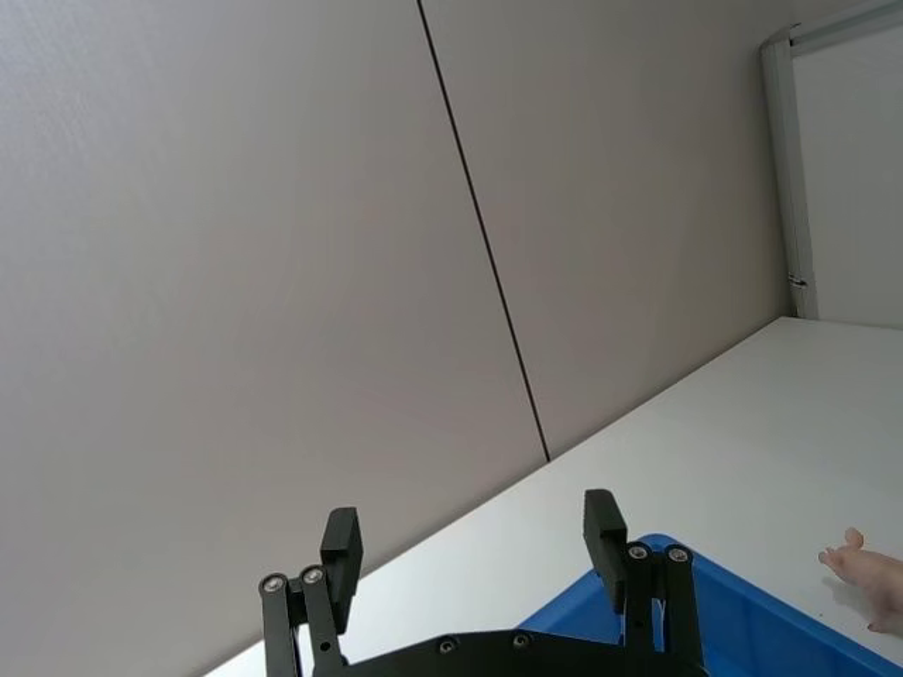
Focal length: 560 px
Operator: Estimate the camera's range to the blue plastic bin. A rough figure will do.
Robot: ~32 centimetres
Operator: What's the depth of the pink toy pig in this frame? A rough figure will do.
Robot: ~33 centimetres
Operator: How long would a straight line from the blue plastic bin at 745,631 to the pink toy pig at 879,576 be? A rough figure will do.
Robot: ~9 centimetres
